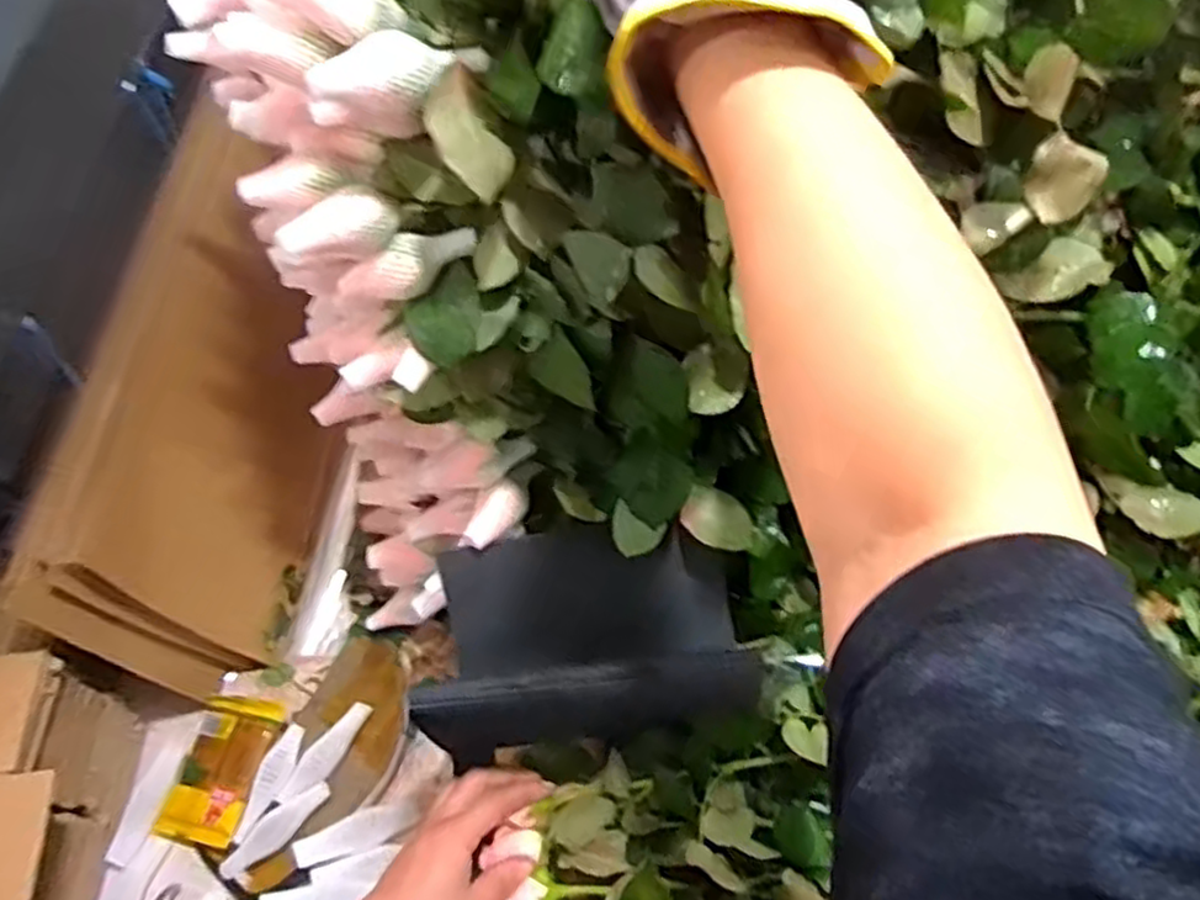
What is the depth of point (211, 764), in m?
0.640
